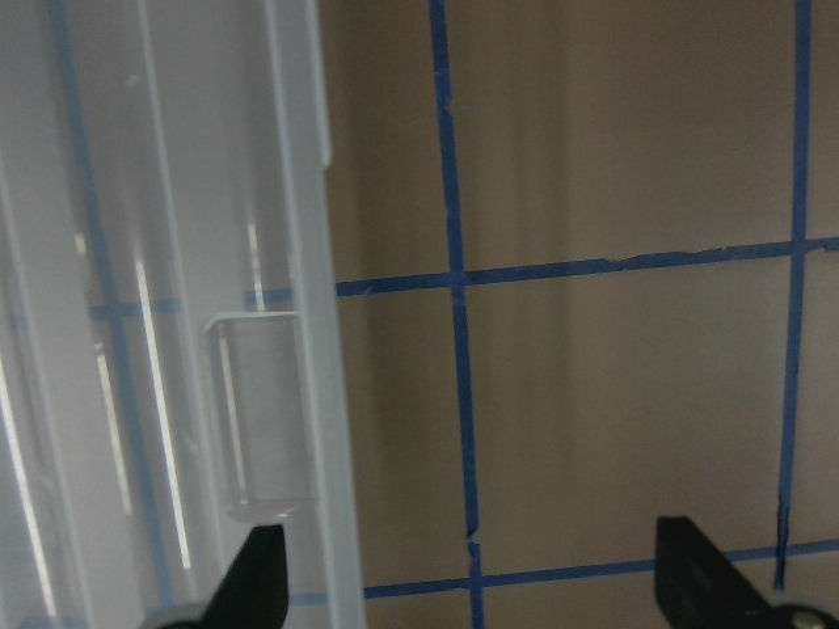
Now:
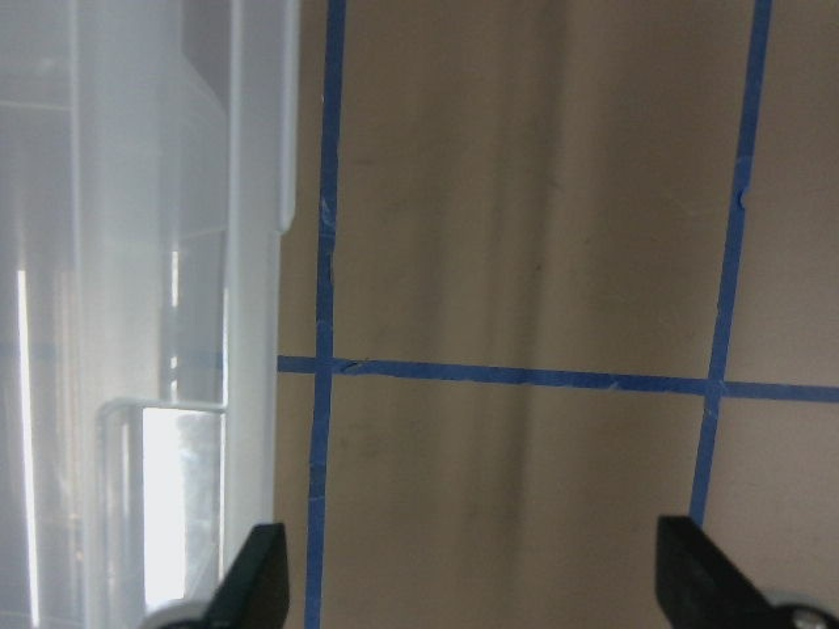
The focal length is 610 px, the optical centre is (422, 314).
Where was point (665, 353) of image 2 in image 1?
[404, 253]
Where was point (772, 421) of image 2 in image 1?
[517, 300]
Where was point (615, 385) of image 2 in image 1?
[366, 290]
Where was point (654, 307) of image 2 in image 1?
[385, 212]
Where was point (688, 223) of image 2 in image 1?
[400, 129]
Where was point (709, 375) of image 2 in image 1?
[450, 267]
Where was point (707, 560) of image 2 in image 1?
on the gripper
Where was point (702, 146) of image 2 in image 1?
[396, 52]
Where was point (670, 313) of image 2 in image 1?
[401, 216]
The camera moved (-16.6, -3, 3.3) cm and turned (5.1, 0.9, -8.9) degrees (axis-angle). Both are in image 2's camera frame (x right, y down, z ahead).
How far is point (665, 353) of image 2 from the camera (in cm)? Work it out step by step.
Match in image 1: (404, 253)
Lens distortion: small
Without the rotation = (404, 253) rotated by (-5.1, -0.9, 8.9) degrees = (400, 304)
Parallax in x = 400 - 665 = -265 px
Pixels from centre = 400 - 422 = -22 px
Depth = (focal length * move right - pixels from centre * move ahead) / parallax = (610 * (-16.6) - (-22) * 3.3) / (-265) = (-10126 - (-72.6)) / (-265) = -10053.4 / (-265) = 37.9 cm
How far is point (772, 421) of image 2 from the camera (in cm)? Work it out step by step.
Match in image 1: (517, 300)
Lens distortion: small
Without the rotation = (517, 300) rotated by (-5.1, -0.9, 8.9) degrees = (504, 368)
Parallax in x = 504 - 772 = -268 px
Pixels from centre = 504 - 422 = 82 px
Depth = (focal length * move right - pixels from centre * move ahead) / parallax = (610 * (-16.6) - 82 * 3.3) / (-268) = (-10126 - 270.6) / (-268) = -10396.6 / (-268) = 38.8 cm
